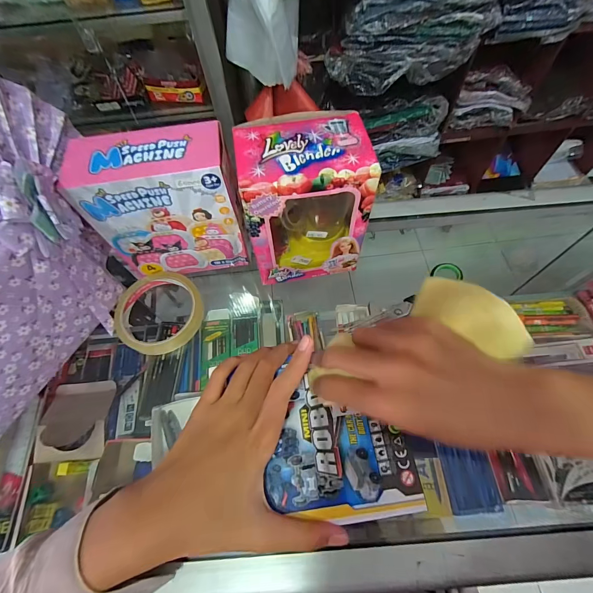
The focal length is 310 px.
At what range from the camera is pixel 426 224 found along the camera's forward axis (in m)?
1.68

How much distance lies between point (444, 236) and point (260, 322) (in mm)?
1471

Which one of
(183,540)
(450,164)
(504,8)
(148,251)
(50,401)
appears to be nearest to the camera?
(183,540)

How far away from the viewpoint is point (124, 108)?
86.4 cm

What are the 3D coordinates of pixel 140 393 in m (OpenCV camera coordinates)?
(-0.248, 0.154, 0.494)

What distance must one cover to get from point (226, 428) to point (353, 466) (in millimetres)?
94

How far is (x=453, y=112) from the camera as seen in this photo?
103.7 centimetres

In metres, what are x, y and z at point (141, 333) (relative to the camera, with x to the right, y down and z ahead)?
(-0.272, 0.065, 0.546)

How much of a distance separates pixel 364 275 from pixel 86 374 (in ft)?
4.65

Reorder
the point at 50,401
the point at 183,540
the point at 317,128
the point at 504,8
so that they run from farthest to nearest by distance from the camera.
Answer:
the point at 504,8, the point at 50,401, the point at 317,128, the point at 183,540

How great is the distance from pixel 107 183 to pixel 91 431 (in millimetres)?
385

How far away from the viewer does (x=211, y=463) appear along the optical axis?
203 mm

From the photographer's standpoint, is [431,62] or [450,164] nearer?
[431,62]

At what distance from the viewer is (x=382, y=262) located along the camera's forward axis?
1675 mm

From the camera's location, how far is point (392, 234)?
1.62 metres

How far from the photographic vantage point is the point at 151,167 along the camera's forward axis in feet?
0.82

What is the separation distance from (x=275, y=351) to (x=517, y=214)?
5.481 feet

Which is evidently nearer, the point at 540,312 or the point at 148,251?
the point at 148,251

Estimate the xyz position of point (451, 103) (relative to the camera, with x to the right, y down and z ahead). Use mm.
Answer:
(483, -601, 967)

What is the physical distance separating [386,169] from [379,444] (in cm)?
109.9

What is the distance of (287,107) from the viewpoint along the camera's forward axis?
887 millimetres

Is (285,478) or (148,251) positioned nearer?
(285,478)

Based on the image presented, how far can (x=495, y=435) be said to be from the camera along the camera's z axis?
0.17 metres
